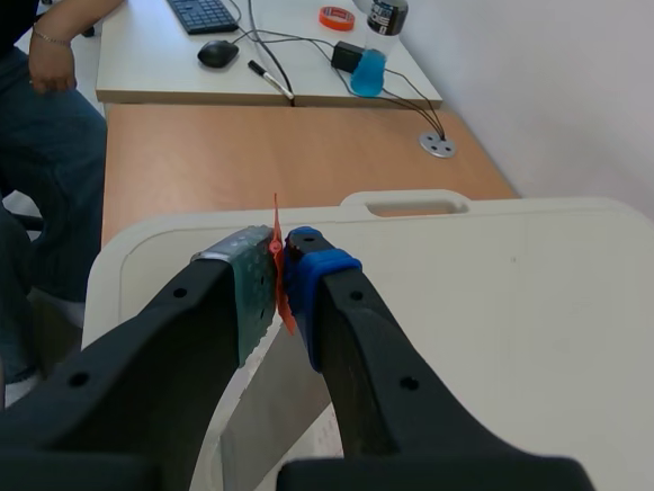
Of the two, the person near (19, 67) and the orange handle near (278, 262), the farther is the person.
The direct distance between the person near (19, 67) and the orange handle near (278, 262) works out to 102 cm.
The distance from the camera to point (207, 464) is 24 cm.
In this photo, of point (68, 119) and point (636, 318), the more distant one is point (68, 119).
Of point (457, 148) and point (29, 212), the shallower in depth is point (457, 148).
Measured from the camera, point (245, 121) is 78 cm away.
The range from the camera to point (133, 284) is 30 cm.
